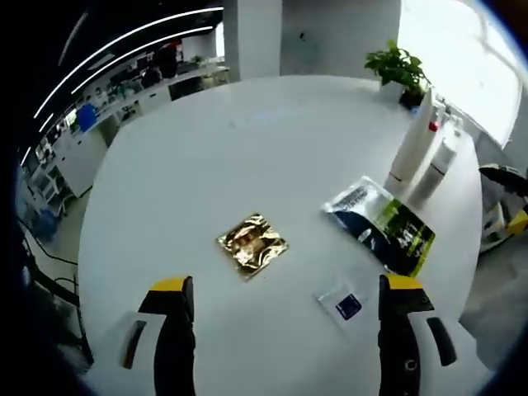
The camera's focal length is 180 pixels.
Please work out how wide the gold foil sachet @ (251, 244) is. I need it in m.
0.057

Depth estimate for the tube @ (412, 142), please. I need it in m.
0.173

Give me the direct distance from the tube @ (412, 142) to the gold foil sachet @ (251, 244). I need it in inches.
9.6

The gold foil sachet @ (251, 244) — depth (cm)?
19.3

